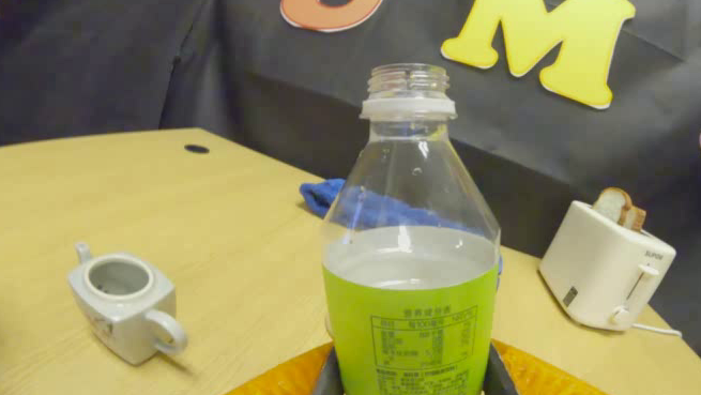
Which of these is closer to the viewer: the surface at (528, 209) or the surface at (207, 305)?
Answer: the surface at (207, 305)
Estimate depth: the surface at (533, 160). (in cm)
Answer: 55.0 cm
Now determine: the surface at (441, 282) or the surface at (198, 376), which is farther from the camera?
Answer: the surface at (198, 376)
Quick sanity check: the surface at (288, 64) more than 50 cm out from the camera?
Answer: yep
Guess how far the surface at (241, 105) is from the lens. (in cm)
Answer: 86.9 cm
